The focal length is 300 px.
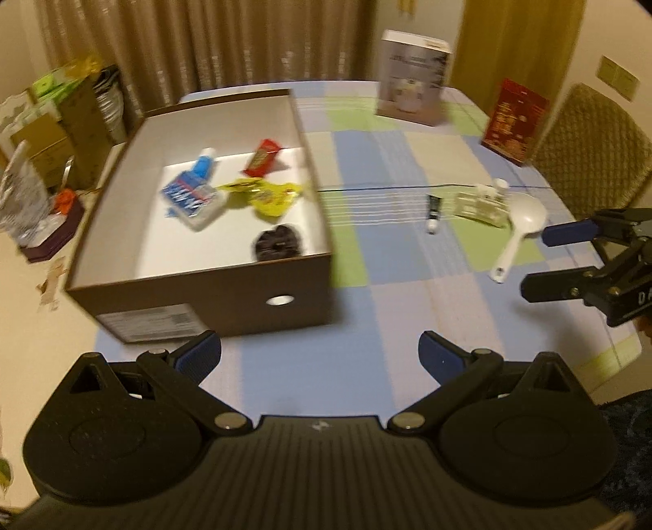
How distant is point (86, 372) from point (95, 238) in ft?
0.845

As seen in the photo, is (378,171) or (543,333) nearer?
(543,333)

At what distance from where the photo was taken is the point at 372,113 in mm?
597

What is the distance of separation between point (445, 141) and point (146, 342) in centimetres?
61.3

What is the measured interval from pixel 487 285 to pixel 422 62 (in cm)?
43.0

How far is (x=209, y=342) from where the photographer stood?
113 millimetres

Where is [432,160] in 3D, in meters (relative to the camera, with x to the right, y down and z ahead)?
(0.199, -0.183, 0.506)

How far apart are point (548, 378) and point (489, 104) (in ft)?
3.359

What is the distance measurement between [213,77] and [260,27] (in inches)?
13.32

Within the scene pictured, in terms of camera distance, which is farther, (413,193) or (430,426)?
(413,193)

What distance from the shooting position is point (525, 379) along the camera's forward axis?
0.219 feet

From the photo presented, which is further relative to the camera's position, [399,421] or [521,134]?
[521,134]

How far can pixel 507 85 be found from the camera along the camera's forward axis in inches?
16.81

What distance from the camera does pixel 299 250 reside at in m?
0.335

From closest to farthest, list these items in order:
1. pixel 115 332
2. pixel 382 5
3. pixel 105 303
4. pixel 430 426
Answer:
pixel 430 426 → pixel 105 303 → pixel 115 332 → pixel 382 5

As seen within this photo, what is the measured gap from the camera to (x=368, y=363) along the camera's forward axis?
29.2 centimetres

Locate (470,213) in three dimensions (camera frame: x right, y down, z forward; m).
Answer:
(0.219, -0.071, 0.412)

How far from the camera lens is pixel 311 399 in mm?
269

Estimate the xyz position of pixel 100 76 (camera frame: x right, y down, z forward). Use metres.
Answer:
(-0.984, -0.820, 0.892)

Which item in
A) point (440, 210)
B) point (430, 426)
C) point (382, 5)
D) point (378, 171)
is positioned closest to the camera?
point (430, 426)

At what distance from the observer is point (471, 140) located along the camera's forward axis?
0.563 m

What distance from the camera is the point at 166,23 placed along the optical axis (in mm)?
936

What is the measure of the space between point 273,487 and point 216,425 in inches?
0.90
